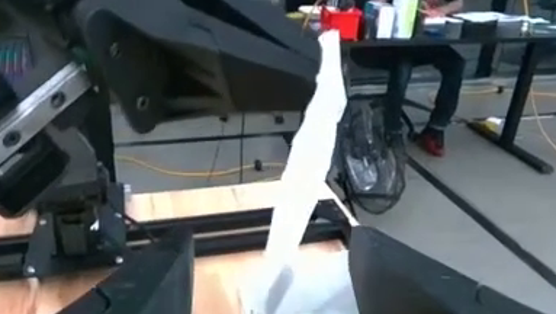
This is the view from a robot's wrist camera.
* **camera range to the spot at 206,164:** 274 centimetres
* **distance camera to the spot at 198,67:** 15 centimetres
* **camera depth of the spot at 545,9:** 414 centimetres
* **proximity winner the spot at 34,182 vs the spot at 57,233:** the spot at 34,182
